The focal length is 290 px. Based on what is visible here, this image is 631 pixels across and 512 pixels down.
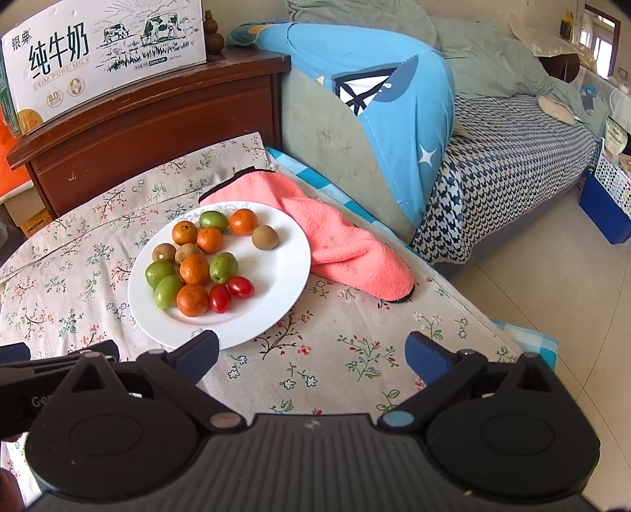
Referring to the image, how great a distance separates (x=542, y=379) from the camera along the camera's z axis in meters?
0.061

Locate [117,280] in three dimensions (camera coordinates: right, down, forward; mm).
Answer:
(-234, 18, 300)

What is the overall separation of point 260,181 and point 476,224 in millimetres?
440

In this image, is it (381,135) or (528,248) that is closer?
(381,135)

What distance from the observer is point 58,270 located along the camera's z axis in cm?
30.9

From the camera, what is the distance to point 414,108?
0.261m

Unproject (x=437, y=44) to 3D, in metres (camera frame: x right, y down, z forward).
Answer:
(0.419, -0.731, 0.701)

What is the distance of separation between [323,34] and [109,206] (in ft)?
1.336

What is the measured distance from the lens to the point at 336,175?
43.6 centimetres

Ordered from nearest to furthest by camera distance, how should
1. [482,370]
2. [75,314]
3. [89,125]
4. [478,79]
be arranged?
1. [482,370]
2. [75,314]
3. [89,125]
4. [478,79]

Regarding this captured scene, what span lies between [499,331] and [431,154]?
0.692ft

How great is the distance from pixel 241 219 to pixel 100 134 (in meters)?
0.283

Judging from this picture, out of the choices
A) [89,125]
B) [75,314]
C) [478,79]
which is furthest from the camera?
[478,79]

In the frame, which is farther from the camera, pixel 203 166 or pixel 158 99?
pixel 203 166

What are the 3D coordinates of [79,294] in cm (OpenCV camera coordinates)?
(-29.3, 3.7, 28.4)

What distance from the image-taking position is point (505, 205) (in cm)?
55.3

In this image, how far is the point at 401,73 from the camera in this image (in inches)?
9.84

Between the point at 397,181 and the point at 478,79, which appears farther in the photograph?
the point at 478,79

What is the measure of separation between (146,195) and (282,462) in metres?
0.459

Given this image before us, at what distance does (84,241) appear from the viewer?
35.2 cm

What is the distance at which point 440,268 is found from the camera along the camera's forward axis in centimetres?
53.2

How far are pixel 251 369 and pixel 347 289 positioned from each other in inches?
4.90

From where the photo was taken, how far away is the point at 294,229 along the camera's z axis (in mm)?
324
